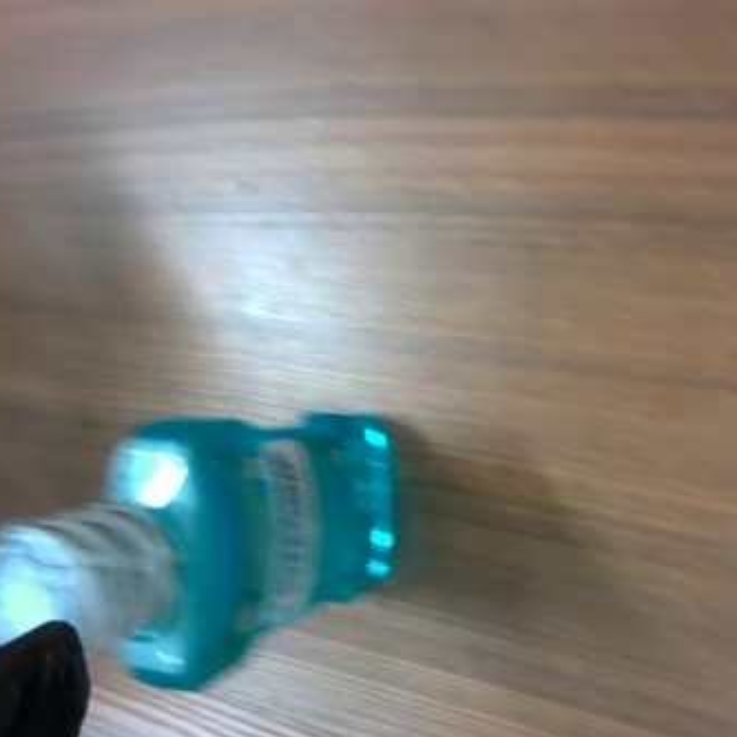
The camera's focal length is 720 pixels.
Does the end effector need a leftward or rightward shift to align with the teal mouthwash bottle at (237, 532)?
left
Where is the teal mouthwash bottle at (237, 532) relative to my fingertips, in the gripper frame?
left 2.1 inches / down 1.7 inches / forward 3.6 inches
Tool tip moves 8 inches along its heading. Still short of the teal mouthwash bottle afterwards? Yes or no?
no
